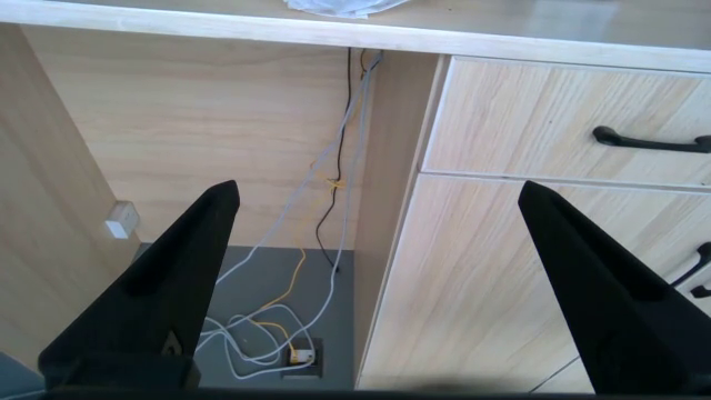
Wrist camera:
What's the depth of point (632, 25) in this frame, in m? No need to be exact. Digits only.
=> 0.33
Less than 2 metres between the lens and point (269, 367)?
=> yes
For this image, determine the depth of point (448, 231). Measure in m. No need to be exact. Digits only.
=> 0.45
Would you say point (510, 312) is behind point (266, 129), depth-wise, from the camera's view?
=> no
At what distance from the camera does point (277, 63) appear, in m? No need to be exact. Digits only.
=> 0.79
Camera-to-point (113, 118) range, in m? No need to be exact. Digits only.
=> 0.88
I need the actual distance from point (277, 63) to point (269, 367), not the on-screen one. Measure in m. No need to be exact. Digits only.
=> 0.79
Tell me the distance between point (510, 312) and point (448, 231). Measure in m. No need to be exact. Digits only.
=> 0.25
